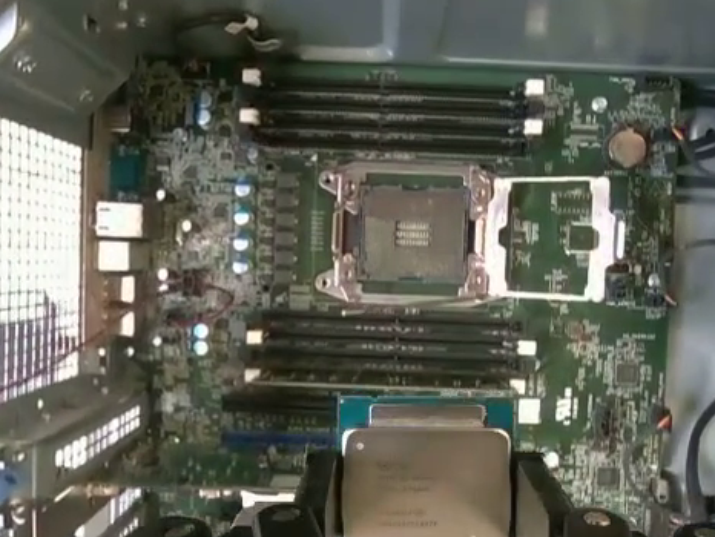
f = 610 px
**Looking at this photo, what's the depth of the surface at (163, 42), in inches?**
around 12.4 in

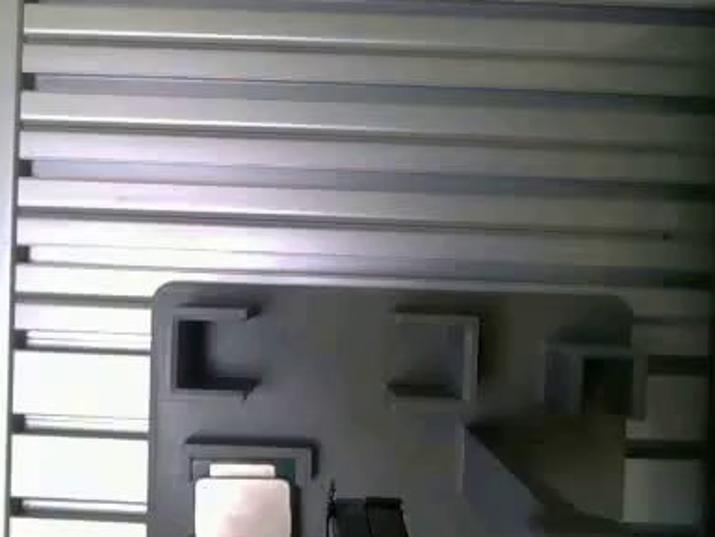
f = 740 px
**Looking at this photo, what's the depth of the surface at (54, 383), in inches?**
around 13.1 in

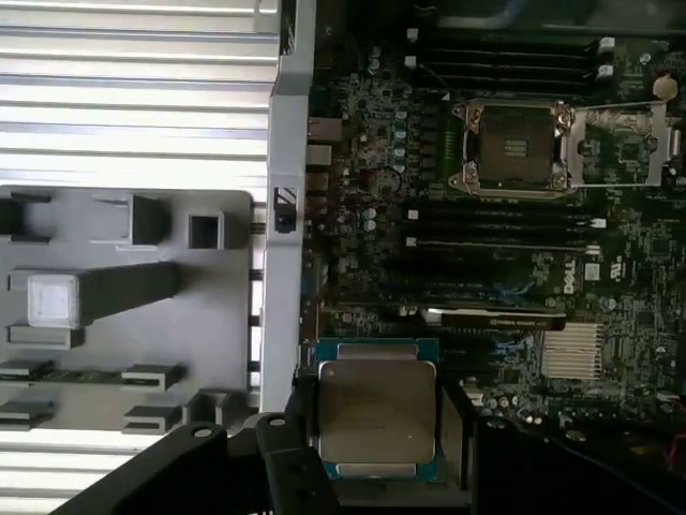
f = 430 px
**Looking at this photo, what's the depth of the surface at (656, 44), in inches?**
around 13.0 in

